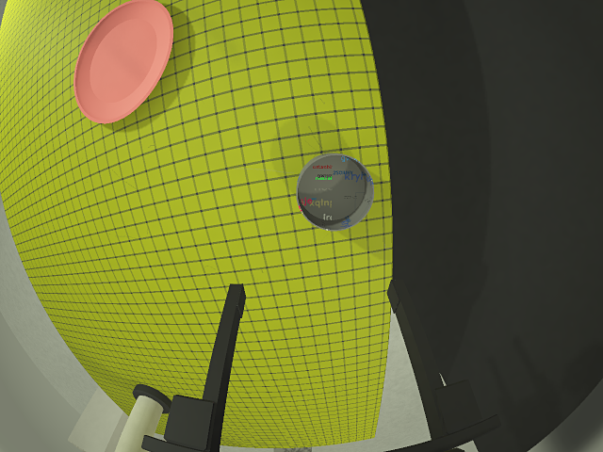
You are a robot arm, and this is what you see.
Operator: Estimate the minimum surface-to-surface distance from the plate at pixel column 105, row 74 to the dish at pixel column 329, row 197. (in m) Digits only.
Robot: 0.170
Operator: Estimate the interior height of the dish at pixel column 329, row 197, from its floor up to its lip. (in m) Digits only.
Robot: 0.026
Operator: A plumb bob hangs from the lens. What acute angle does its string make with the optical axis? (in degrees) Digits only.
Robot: 19
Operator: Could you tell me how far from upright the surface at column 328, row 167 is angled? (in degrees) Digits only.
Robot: 90
